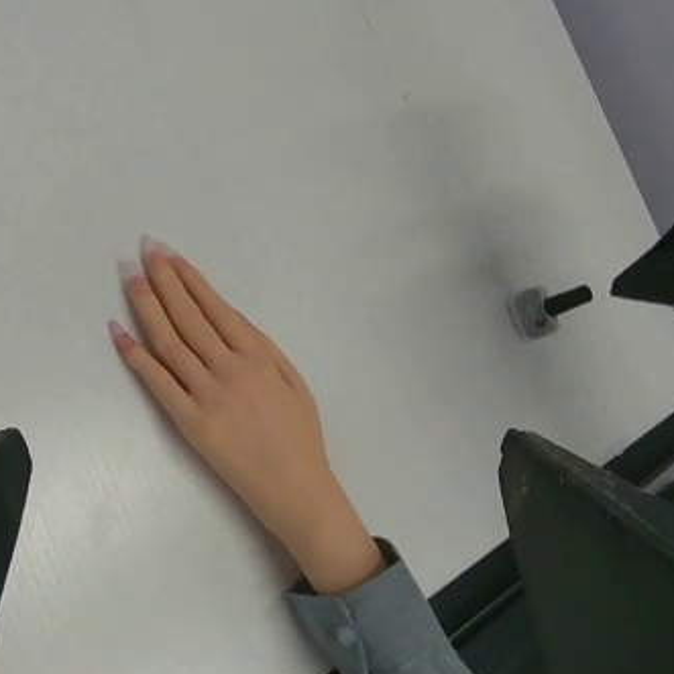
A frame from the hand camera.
- if the hand moves 3 cm straight ahead, does it still fall short of the grey sleeve @ x=379, y=634
- yes
- can u tell if the grey sleeve @ x=379, y=634 is left or right of gripper
- Relative to my fingers, the grey sleeve @ x=379, y=634 is on my right.
